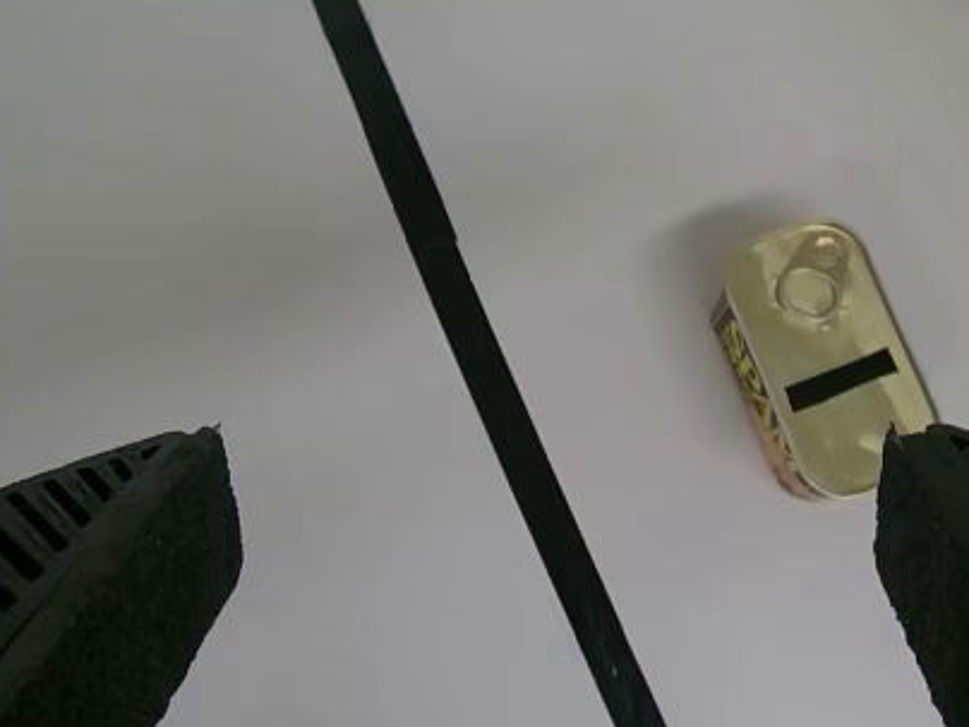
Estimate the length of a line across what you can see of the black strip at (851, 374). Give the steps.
Physical size ≈ 4.0 cm
Opposite edges: (791, 399), (891, 359)
Size in pixels = √((891 - 791)² + (399 - 359)²) = 108 px
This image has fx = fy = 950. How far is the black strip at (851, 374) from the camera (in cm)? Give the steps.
Depth = focal length · physical size / size in pixels = 950 · 4.0 / 108 = 35.2 cm
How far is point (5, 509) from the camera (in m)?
0.09
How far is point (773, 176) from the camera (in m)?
0.40
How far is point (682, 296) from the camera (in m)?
0.39
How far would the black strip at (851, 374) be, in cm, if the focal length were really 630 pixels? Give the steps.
Depth = focal length · physical size / size in pixels = 630 · 4.0 / 108 = 23.3 cm
